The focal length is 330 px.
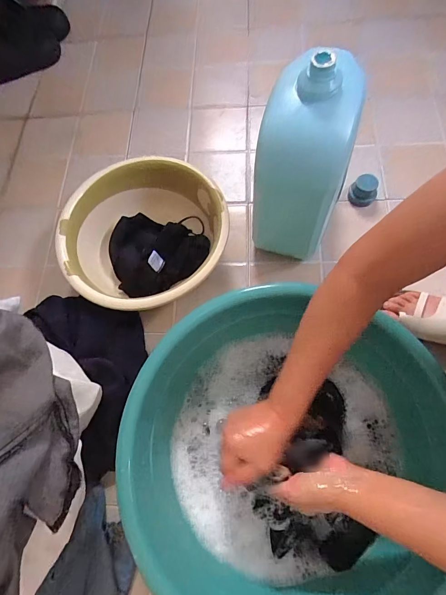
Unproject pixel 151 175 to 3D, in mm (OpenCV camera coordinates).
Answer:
(-145, -249, 677)

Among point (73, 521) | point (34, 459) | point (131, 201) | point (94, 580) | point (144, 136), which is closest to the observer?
point (34, 459)

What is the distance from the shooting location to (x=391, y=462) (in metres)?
0.49

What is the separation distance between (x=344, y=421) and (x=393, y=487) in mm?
160

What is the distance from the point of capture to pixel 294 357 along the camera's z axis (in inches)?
16.26

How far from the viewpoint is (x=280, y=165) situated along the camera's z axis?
475 mm

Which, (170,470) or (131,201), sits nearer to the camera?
(170,470)

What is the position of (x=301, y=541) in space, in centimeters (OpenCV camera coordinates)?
(11.2, 34.6, 46.9)

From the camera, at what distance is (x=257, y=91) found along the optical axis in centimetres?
87.2

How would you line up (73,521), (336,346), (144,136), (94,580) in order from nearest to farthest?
(336,346) < (73,521) < (94,580) < (144,136)

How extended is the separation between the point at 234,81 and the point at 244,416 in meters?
0.81

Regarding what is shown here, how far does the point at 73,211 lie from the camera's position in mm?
632

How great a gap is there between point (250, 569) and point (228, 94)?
96.3 cm

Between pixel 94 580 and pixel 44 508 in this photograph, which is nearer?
pixel 44 508

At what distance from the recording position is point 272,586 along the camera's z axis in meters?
0.43

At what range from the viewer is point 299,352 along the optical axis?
41.0 cm

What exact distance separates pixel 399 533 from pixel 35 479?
36.8 cm

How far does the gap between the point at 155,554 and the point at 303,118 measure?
57.1 cm

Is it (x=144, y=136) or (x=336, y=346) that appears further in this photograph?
(x=144, y=136)

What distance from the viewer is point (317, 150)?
0.46 m

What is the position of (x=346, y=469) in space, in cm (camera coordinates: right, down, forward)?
(14.1, 19.6, 37.8)

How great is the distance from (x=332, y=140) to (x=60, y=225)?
1.633ft

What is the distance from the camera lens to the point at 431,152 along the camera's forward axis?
2.507 ft
